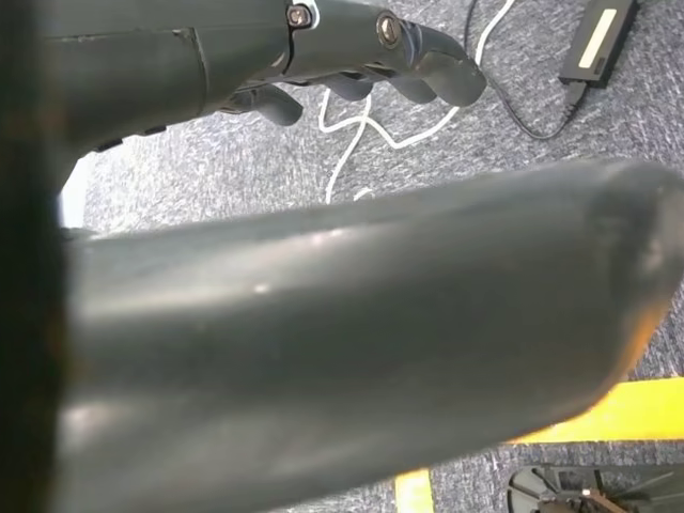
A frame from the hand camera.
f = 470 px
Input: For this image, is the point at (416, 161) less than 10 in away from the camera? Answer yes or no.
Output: no
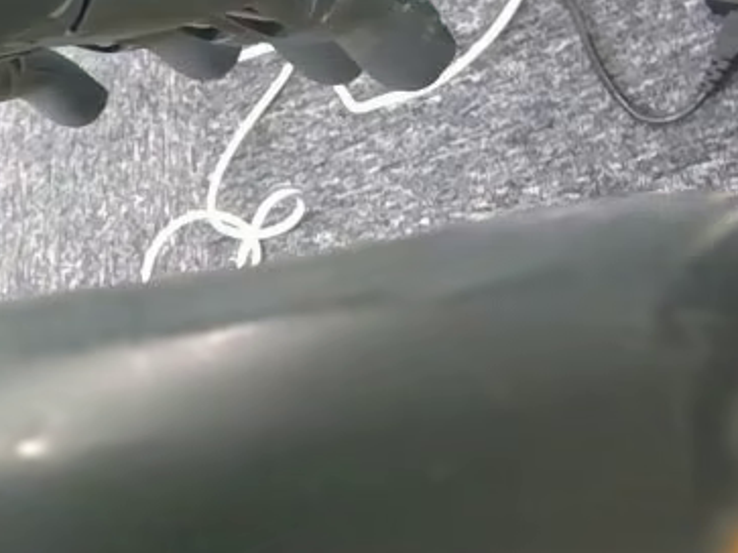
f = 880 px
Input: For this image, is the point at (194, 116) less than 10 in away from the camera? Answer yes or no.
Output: no
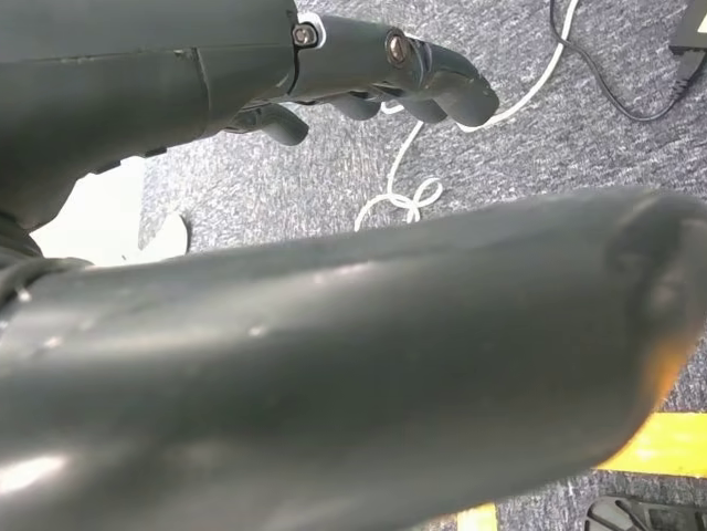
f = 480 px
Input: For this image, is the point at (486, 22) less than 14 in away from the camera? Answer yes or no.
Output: no
